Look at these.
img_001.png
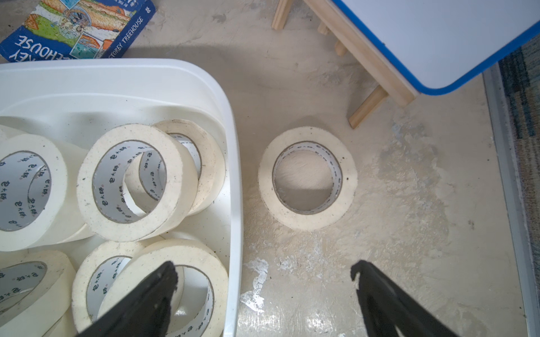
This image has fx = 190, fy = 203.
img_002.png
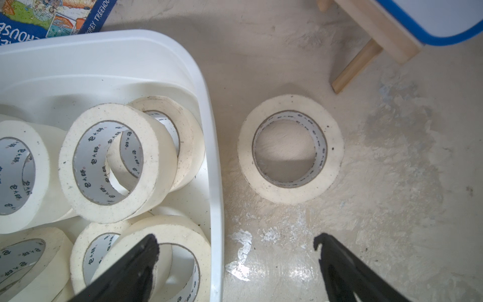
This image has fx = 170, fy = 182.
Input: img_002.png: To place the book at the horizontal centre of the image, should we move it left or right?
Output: Right.
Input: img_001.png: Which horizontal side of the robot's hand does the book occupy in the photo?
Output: Left.
